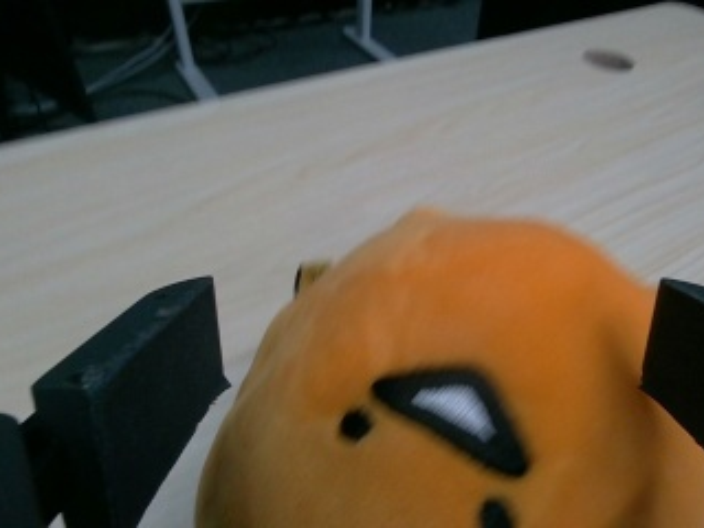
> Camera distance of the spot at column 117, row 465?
approx. 0.065 m
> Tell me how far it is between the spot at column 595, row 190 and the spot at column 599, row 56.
approx. 0.234 m
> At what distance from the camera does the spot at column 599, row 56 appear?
approx. 0.451 m
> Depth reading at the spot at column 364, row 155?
approx. 0.323 m
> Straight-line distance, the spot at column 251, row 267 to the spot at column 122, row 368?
approx. 0.187 m
